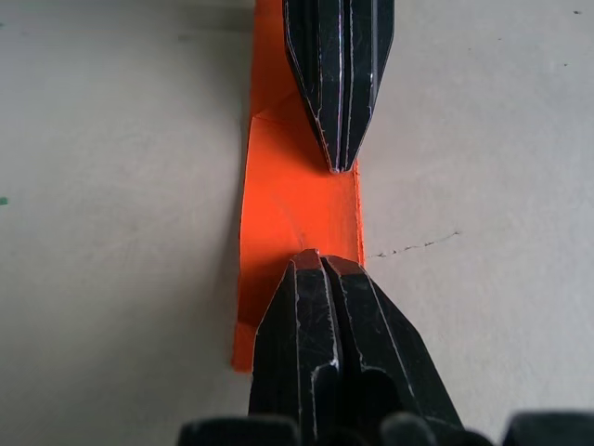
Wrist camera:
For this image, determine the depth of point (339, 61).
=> 11cm.
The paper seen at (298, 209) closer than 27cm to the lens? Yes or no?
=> Yes.
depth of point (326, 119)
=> 11cm.
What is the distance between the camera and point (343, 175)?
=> 12cm.
